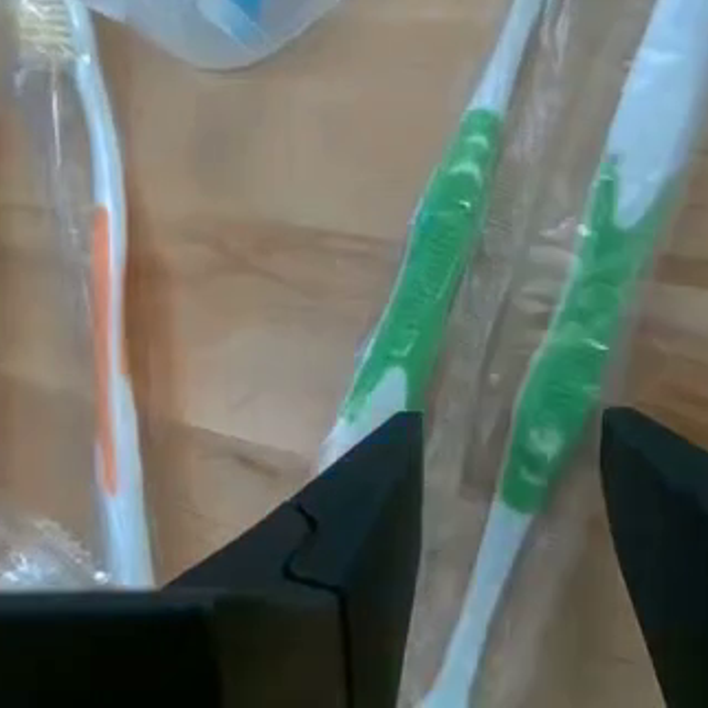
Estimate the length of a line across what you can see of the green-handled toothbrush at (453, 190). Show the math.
True span ≈ 1.2 cm
Edge pixels: (428, 181), (486, 203)
Span in pixels = √((486 - 428)² + (203 - 181)²) = 62 px
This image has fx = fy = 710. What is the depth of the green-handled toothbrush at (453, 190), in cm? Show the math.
Depth = focal length × true span / span in pixels = 710 × 1.2 / 62 = 13.7 cm
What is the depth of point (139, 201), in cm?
15.4
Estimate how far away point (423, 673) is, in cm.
11.9
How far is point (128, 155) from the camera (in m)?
0.16
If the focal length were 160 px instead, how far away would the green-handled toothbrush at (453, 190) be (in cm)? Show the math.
Depth = focal length × true span / span in pixels = 160 × 1.2 / 62 = 3.1 cm
